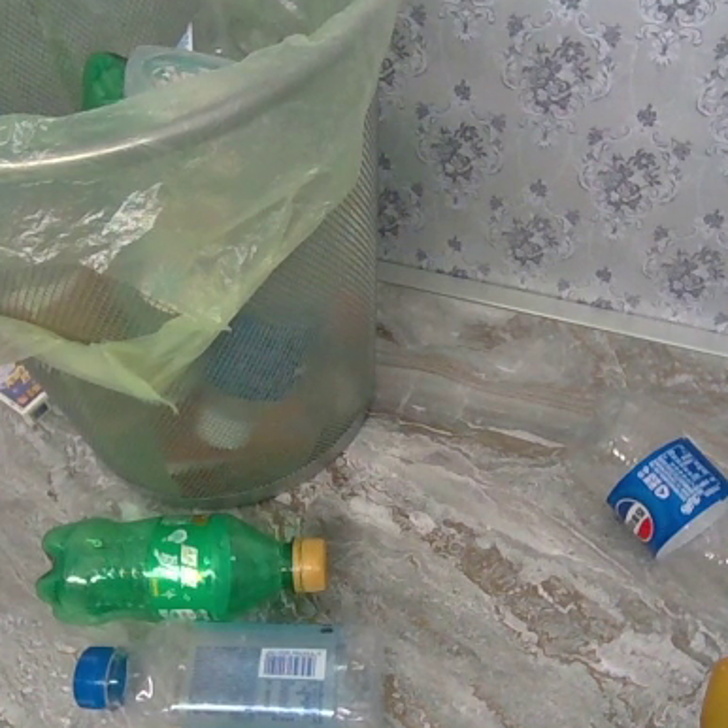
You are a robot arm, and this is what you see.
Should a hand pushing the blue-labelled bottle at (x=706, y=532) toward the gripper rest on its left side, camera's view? No
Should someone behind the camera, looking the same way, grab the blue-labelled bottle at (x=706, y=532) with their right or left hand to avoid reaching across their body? Right
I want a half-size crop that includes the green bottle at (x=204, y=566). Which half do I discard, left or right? Right
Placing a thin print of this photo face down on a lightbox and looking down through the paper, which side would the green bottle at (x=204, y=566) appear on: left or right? Right
